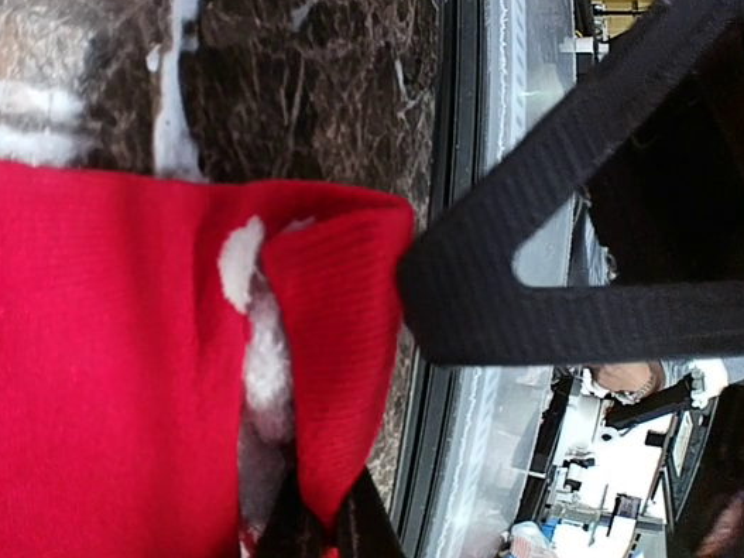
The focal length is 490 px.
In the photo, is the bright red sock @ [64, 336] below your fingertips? no
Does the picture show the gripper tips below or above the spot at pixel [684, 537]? above
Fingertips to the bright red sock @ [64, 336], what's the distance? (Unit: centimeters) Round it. 7
